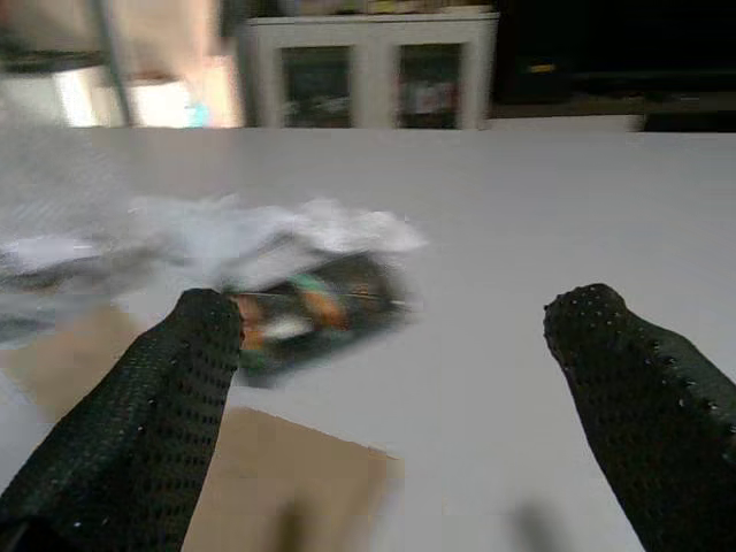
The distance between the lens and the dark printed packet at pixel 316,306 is 23 centimetres.
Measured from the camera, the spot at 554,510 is 16 centimetres away.
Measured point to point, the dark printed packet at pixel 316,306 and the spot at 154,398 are 17 centimetres apart.
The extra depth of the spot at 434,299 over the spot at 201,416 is 20 centimetres.
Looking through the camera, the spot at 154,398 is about 6 centimetres away.
